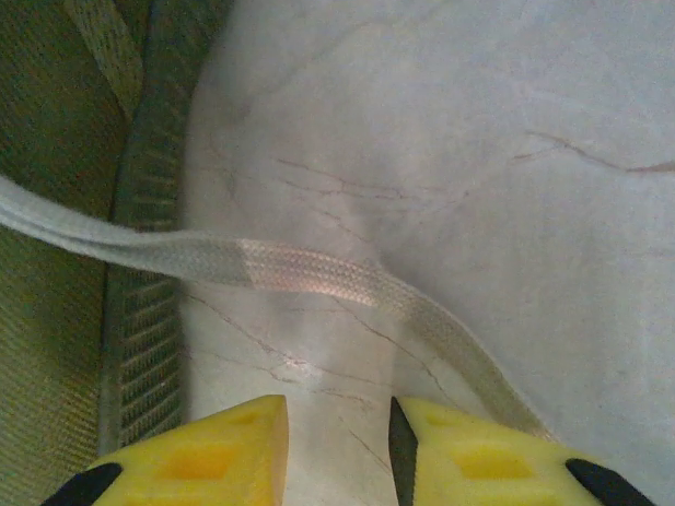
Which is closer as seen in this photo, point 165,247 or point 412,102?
point 165,247

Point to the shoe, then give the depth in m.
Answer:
(55, 354), 0.072 m

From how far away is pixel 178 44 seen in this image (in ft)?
0.327

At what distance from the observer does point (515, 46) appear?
8.0cm

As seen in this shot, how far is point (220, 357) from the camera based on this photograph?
0.365 feet

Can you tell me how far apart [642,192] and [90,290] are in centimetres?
9.9

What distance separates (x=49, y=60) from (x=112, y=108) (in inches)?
0.55

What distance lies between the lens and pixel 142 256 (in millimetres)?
65

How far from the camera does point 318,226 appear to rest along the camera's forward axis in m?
0.098

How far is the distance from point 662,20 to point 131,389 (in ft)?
0.386

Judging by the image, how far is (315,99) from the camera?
0.315ft

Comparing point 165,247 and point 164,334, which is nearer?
point 165,247

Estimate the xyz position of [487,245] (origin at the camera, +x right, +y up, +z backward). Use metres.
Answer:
(0.029, 0.001, -0.084)

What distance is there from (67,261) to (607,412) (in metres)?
0.099

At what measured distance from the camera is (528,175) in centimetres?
8.0

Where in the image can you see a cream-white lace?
(307,271)

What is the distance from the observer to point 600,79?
0.246 ft

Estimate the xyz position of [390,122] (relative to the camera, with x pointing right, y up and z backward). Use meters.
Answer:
(0.011, 0.027, -0.090)

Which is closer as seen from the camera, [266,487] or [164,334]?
[266,487]
